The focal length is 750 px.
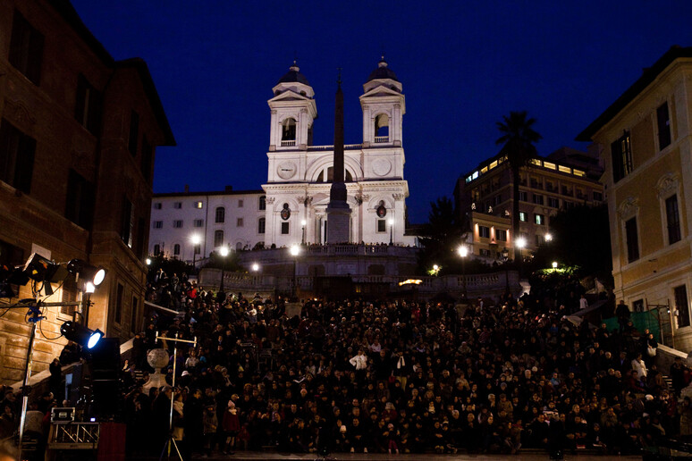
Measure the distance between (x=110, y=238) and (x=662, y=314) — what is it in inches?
777

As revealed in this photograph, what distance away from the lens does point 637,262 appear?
1163 inches

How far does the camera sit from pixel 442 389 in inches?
828

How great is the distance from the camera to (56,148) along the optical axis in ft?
72.2

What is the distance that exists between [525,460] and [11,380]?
12943 millimetres

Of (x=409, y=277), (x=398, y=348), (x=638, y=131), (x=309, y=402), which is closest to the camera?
(x=309, y=402)

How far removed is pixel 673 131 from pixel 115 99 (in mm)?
19920

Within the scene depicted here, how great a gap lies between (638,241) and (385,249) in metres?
28.7

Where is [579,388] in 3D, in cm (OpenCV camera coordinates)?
(678, 458, 2162)

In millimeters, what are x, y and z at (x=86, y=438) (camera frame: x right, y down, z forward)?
(-4516, 3614, 12961)

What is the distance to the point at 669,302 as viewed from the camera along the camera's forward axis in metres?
26.9

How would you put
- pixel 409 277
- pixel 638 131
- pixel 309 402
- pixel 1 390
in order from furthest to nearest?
pixel 409 277
pixel 638 131
pixel 309 402
pixel 1 390

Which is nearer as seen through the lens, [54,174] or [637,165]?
[54,174]

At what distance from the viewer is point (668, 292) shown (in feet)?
88.5

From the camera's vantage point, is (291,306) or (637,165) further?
(291,306)

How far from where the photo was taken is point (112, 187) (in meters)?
25.0

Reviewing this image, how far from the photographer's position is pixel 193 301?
1250 inches

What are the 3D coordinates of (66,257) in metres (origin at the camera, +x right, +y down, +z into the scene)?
(-8.41, 0.82, 22.44)

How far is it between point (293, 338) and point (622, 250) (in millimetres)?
14503

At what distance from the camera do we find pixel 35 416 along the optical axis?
15.1 m

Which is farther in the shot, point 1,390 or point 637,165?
point 637,165

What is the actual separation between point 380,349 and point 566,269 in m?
25.7

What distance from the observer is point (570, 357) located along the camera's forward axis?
77.4 ft
